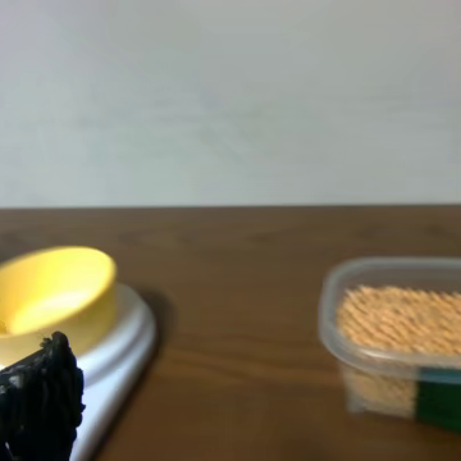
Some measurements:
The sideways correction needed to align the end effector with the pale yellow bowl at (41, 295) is 216 millimeters to the left.
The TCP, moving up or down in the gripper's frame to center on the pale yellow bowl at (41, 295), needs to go 139 millimeters down.
